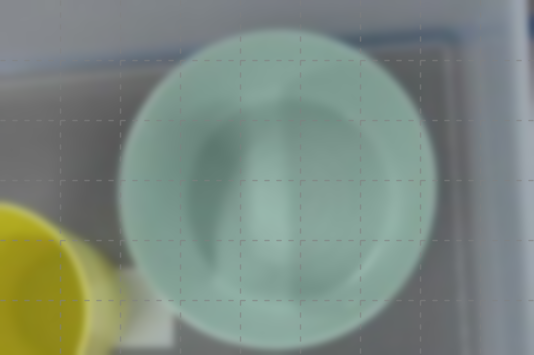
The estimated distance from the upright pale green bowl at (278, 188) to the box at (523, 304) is 12.7 centimetres.
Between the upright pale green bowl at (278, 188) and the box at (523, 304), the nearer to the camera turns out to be the box.
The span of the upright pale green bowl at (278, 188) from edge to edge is 12.0 centimetres.
